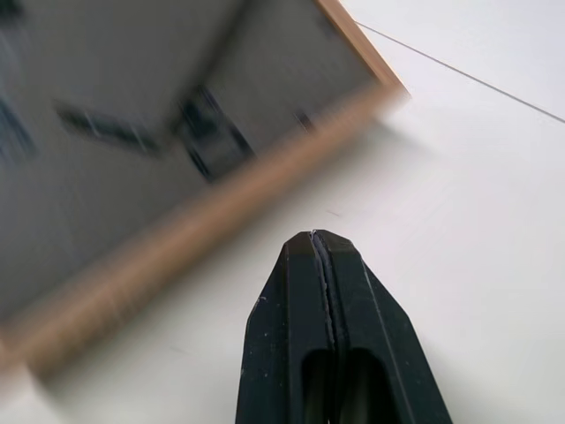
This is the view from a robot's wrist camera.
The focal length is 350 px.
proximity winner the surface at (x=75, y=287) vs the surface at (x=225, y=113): the surface at (x=75, y=287)
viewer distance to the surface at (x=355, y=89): 158 mm
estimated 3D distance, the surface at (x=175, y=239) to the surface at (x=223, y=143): 41 mm
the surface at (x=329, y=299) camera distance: 66 mm
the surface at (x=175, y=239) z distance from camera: 116 mm
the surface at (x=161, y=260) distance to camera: 113 mm
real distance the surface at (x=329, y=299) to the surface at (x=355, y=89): 119 mm
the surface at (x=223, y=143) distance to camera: 132 mm
